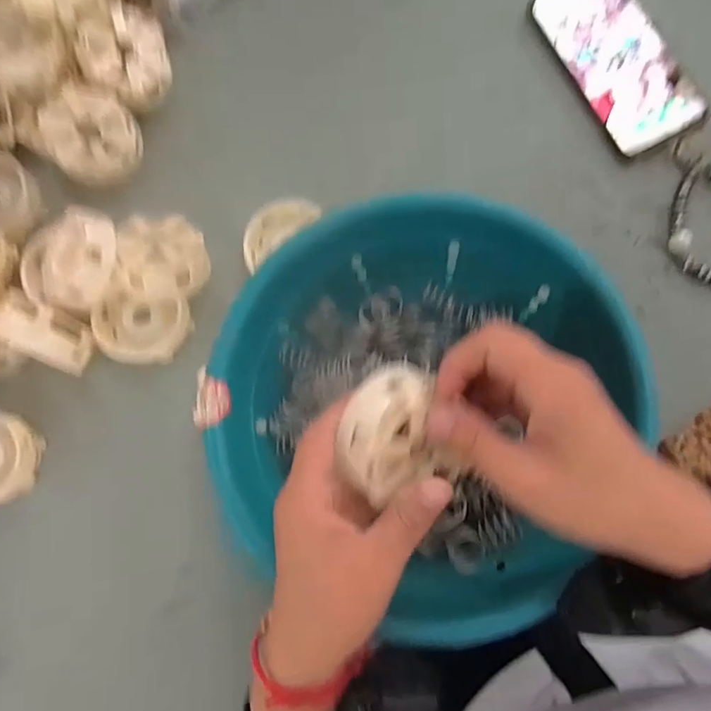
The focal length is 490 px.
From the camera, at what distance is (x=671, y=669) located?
0.323 meters

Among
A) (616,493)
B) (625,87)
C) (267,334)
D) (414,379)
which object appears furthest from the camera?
(625,87)

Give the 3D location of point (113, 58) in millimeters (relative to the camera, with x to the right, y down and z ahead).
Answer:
(-184, -228, 403)

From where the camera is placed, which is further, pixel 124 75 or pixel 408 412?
pixel 124 75

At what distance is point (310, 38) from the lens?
1.538 ft

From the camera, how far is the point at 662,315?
36.5 centimetres

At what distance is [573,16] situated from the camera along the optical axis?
40.1cm

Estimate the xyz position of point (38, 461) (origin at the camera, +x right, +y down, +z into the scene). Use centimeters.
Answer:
(-23.8, 8.1, 39.2)

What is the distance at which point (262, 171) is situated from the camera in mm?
497

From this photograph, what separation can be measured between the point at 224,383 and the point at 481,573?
0.200 metres

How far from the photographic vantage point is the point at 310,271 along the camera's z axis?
33.5 cm

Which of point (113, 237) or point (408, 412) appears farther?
point (113, 237)

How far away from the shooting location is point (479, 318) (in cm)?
35.5

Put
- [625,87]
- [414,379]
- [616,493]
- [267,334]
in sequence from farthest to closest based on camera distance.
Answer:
[625,87] > [267,334] > [414,379] > [616,493]

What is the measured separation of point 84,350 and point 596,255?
0.399 meters

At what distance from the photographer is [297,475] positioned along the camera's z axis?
0.227 m

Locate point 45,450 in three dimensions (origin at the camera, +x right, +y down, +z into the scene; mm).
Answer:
(-238, 75, 401)

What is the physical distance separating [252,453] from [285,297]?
104 mm

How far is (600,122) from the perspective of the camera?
392 millimetres

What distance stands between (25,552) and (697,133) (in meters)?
0.632

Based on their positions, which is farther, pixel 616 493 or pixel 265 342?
pixel 265 342

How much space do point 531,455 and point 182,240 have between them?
0.290 metres

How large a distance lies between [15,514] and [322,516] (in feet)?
1.042
